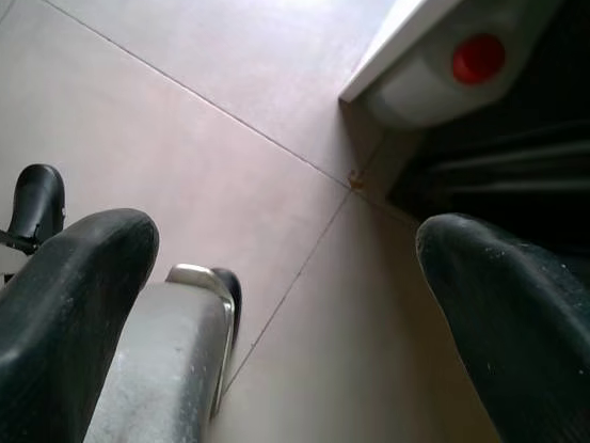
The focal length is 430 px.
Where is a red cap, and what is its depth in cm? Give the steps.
Pixel: (479, 56)
Endpoints: (453, 75), (501, 43)
Apparent size = √((501 - 453)² + (75 - 43)²) = 58 px
True size ≈ 5.4 cm
Depth = focal length × true size / apparent size = 430 × 5.4 / 58 = 40.0 cm
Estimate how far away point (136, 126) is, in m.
0.64
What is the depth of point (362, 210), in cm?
64.3
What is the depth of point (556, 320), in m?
0.06
